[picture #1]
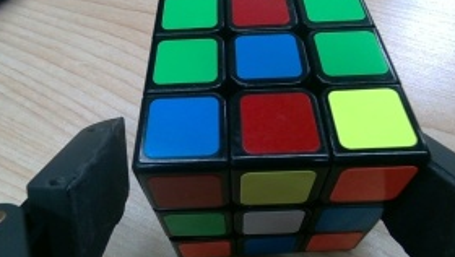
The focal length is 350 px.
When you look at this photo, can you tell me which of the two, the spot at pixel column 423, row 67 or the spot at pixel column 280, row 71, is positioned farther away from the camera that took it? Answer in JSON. {"answer": "spot at pixel column 423, row 67"}
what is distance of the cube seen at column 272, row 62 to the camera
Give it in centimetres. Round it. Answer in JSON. {"answer_cm": 7}
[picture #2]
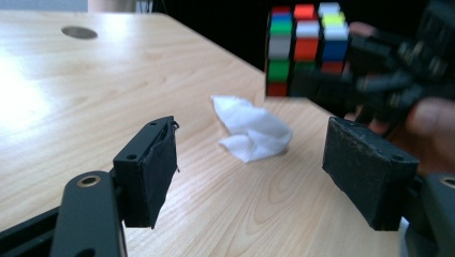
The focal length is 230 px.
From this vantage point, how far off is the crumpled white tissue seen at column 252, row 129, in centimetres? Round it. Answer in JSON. {"answer_cm": 29}
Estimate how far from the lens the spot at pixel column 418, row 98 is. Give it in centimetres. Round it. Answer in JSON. {"answer_cm": 16}
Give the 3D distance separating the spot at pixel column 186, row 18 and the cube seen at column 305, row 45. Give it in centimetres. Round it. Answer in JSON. {"answer_cm": 130}
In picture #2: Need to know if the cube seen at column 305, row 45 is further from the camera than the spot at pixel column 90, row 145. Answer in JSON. {"answer": false}
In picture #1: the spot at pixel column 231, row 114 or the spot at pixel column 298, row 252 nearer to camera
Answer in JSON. {"answer": "spot at pixel column 231, row 114"}
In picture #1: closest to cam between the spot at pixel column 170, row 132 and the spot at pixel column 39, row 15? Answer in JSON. {"answer": "spot at pixel column 170, row 132"}
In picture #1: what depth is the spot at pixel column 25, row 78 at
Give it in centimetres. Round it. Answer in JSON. {"answer_cm": 16}
